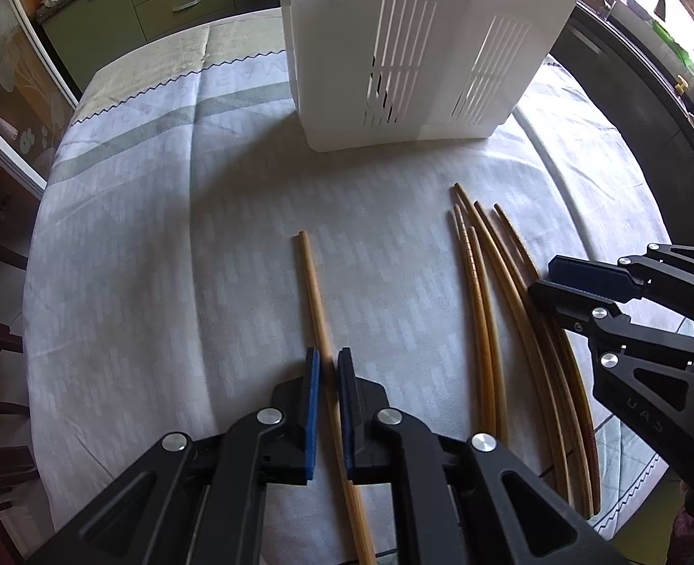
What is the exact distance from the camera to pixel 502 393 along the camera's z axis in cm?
12.7

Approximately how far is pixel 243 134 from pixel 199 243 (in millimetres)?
76

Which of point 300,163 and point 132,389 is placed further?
point 300,163

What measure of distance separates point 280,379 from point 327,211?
84mm

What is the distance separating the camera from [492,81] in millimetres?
123

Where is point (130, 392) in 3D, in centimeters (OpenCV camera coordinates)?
(-10.6, 5.5, 11.4)

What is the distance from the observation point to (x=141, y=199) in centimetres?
14.5

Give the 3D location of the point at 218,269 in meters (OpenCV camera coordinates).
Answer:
(-0.062, -0.006, 0.136)

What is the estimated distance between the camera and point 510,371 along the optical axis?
5.23 inches

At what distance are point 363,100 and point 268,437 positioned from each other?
144 mm

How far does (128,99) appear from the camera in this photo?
0.173m

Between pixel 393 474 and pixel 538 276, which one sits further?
pixel 538 276

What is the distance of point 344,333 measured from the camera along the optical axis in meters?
0.132

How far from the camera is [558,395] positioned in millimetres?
129

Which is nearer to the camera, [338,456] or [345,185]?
[338,456]

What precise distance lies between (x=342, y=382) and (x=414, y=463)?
42 mm

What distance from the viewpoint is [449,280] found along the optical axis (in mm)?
144

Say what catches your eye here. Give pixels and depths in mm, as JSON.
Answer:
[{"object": "lone pale chopstick", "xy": [317, 307], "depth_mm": 133}]
